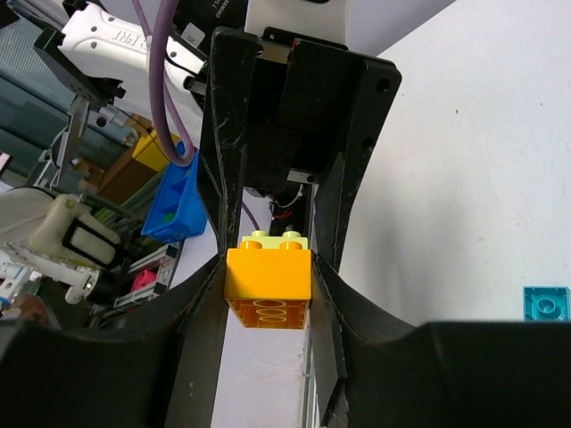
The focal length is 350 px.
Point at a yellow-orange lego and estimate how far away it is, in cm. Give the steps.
Pixel: (268, 281)
Opposite edges: (226, 283), (310, 285)
Size in the image = sqrt((310 - 226)^2 + (285 - 283)^2) = 84 px
True size: about 3.0 cm
Distance from the camera = focal length * true size / size in the image = 350 * 3.0 / 84 = 12.5 cm
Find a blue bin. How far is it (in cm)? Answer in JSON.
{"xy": [171, 222], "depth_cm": 85.9}
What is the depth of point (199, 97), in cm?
34.5
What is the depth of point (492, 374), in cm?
3.1
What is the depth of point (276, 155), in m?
0.23
